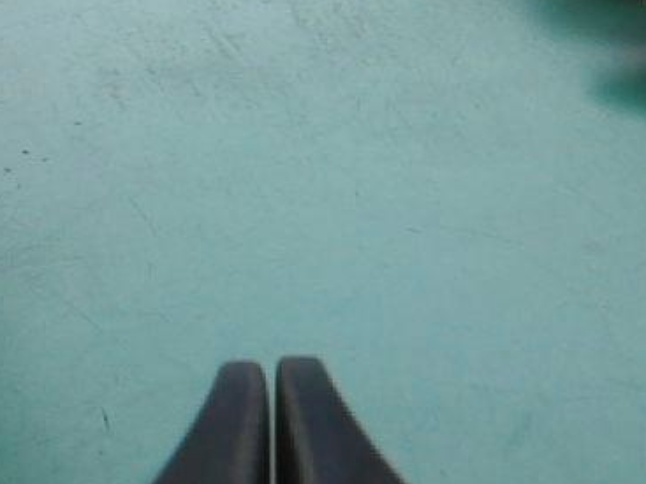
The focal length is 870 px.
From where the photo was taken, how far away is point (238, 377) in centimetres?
11.1

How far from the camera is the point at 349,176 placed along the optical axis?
394mm

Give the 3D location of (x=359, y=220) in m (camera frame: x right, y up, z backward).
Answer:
(0.016, 0.009, -0.376)

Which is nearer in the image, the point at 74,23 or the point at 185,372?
the point at 185,372

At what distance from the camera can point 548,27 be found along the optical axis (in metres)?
0.485

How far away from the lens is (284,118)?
0.420 meters

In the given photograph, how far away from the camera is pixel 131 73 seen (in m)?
0.438

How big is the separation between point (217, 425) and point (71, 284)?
0.860ft

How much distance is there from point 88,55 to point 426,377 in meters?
0.250

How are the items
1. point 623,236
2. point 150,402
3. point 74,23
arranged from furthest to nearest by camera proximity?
1. point 74,23
2. point 623,236
3. point 150,402

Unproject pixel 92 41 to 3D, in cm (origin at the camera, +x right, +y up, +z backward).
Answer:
(-12.3, 10.8, -45.5)

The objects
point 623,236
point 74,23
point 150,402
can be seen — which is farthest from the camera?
point 74,23

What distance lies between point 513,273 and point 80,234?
180 millimetres

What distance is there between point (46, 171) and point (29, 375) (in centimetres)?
10.9

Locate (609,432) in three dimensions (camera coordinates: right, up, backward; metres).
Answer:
(0.099, -0.065, -0.315)

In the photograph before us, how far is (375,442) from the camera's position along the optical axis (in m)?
0.306

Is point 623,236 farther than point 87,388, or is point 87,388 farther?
point 623,236

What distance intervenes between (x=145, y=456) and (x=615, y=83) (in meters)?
0.302

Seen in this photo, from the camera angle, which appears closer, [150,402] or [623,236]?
[150,402]

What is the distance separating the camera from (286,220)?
373 millimetres

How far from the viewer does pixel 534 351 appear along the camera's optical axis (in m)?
0.336

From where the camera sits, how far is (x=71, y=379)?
31.5cm

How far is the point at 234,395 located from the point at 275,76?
0.354m
